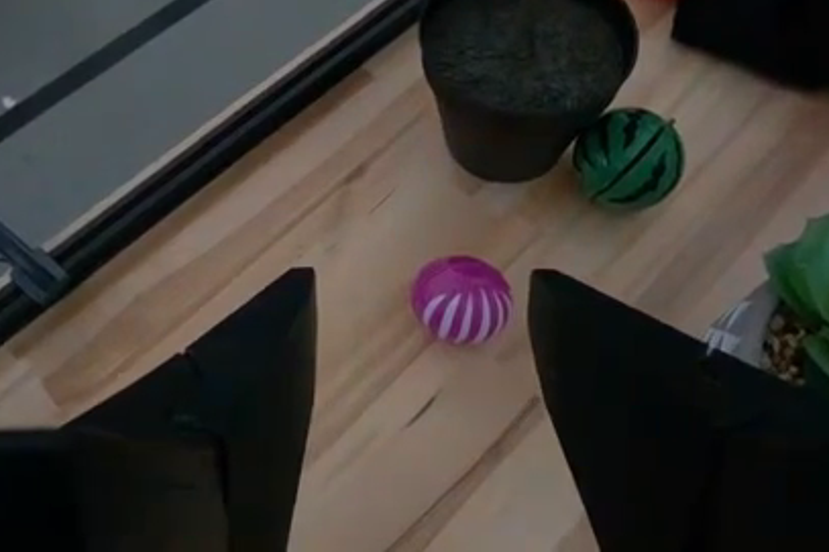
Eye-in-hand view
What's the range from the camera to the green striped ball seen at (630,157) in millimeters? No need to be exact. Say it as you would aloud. three hundred seventy-two millimetres
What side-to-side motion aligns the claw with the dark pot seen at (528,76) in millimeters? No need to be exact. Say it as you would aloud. seventy-nine millimetres right
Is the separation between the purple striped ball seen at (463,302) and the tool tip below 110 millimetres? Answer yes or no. no
